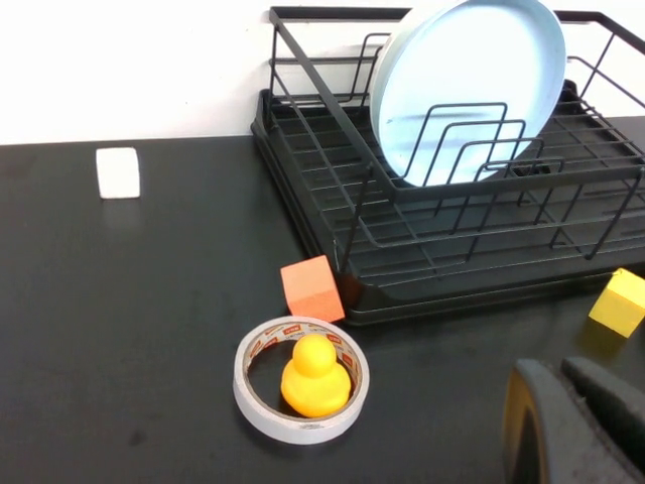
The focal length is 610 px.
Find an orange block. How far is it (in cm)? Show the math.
Position in the image: (312, 296)
Edge pixels: (301, 261), (318, 318)
Span in pixels = √((318 − 301)² + (318 − 261)²) = 59 px
Real span ≈ 4.7 cm
Distance = focal length × real span / span in pixels = 610 × 4.7 / 59 = 48.6 cm
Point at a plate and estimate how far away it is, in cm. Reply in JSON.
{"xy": [489, 57], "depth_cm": 59.0}
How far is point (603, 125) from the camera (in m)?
0.825
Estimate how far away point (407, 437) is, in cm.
42.6
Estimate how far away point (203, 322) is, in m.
0.476
